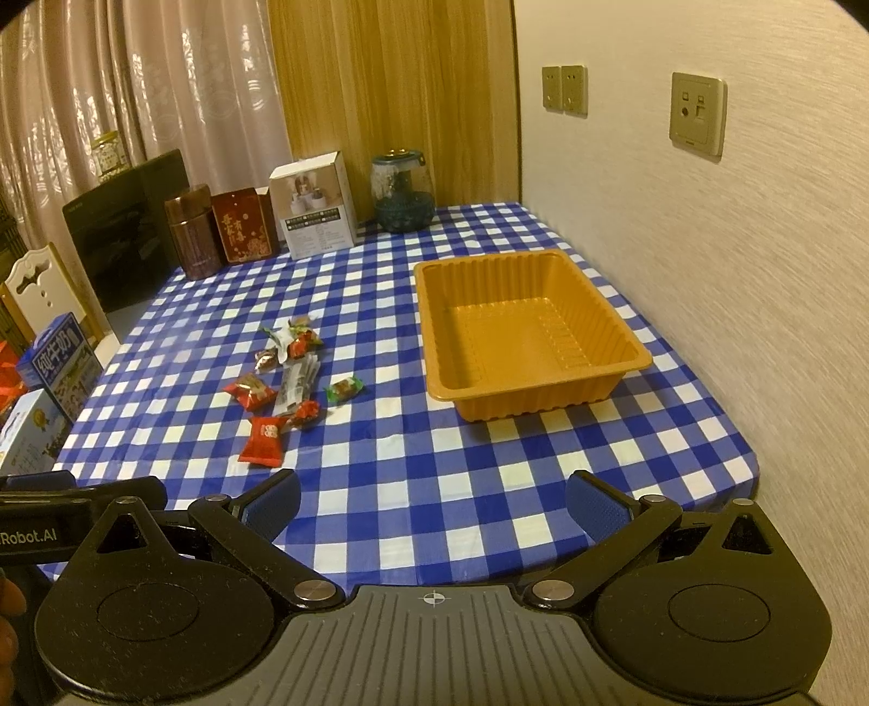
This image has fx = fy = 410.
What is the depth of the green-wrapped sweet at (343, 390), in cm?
45.3
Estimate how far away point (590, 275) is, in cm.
59.8
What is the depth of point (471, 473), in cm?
35.2
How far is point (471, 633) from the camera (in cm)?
4.8
